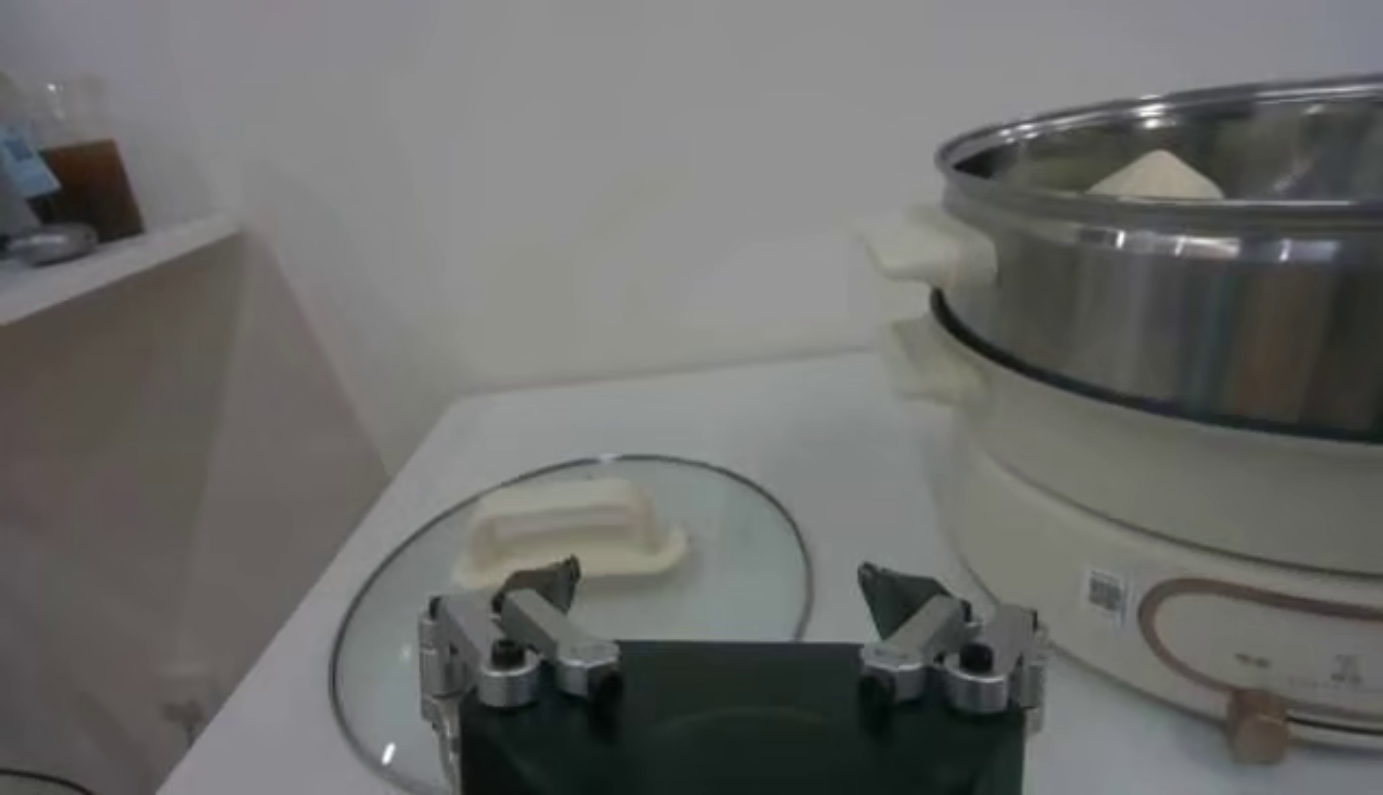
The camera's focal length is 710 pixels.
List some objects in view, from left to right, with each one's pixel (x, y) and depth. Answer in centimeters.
small metal bowl: [48, 245], 54.5 cm
brown jar: [68, 119], 58.4 cm
glass pot lid: [744, 573], 43.2 cm
white electric cooker: [1228, 575], 25.9 cm
stainless steel steamer pot: [1260, 307], 21.6 cm

